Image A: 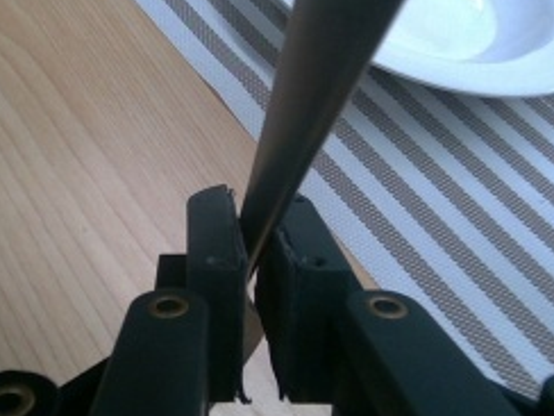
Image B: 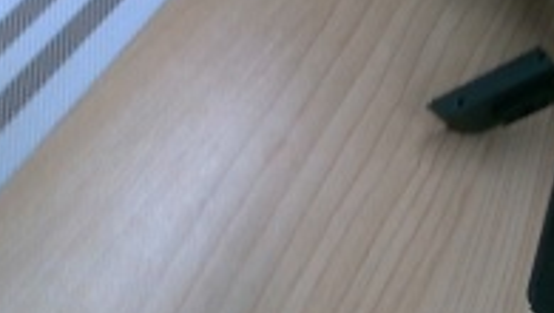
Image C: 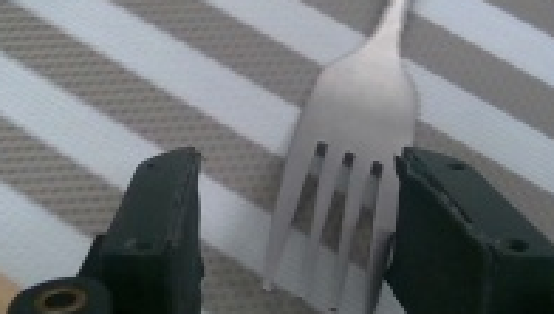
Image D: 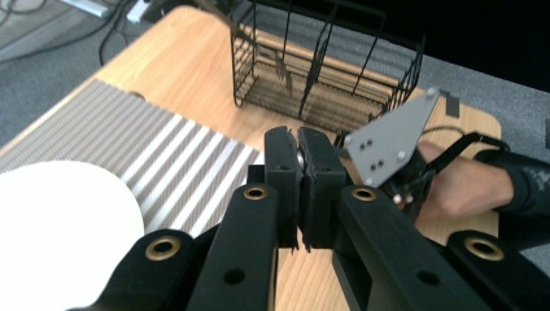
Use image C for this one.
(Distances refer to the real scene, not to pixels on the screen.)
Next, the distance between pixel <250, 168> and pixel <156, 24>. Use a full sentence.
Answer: The vector from pixel <250, 168> to pixel <156, 24> has a length of 1.5 inches.
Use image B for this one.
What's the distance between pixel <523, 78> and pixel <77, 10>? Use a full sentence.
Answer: The actual distance between pixel <523, 78> and pixel <77, 10> is close to 6.5 inches.
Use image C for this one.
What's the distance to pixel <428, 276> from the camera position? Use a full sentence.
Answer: Looking through the camera, pixel <428, 276> is about 3.4 inches away.
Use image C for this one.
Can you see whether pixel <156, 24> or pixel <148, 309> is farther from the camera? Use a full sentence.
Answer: Of the pair pixel <156, 24> and pixel <148, 309>, the one farther out is pixel <156, 24>.
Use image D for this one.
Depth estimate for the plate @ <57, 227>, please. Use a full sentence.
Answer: Along the camera's viewing axis, the plate @ <57, 227> is 11.8 inches out.
